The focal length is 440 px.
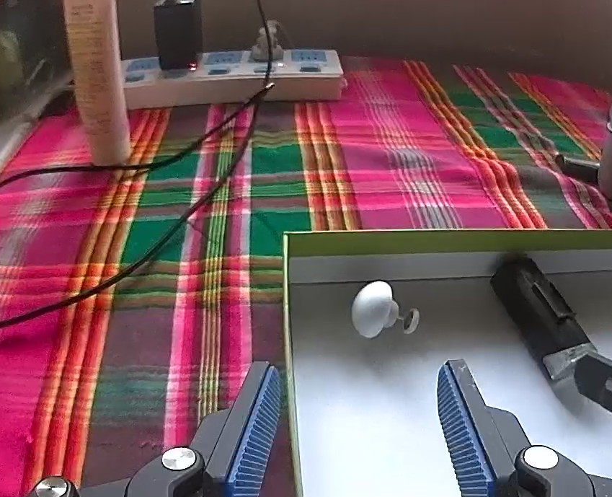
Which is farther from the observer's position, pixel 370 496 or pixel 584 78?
pixel 584 78

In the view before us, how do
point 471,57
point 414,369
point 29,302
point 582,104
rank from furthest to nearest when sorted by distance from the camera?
point 471,57, point 582,104, point 29,302, point 414,369

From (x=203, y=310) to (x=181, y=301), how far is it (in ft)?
0.046

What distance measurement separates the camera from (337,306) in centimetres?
21.8

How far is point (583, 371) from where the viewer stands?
0.500 ft

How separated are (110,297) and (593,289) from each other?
278mm

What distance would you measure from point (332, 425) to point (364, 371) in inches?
1.20

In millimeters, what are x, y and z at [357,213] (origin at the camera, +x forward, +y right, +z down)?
(272, 32, -22)

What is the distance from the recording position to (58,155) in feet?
1.078

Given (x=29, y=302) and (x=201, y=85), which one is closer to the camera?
(x=29, y=302)

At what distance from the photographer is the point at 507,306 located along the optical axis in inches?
8.27

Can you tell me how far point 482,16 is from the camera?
0.507 m

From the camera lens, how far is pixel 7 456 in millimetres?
153

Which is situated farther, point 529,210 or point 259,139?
point 259,139

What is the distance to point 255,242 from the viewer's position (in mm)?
251

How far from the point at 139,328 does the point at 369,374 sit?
11.4cm

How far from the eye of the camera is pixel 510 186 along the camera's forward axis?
30.1cm

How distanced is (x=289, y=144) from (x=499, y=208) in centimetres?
15.9

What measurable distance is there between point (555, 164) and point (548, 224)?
10.0 cm

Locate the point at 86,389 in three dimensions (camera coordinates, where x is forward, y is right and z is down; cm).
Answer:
(18.3, -10.5, 6.4)

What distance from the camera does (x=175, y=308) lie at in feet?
0.717

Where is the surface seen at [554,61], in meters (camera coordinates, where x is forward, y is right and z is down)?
(0.542, 0.360, -0.283)

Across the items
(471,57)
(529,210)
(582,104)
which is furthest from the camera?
(471,57)
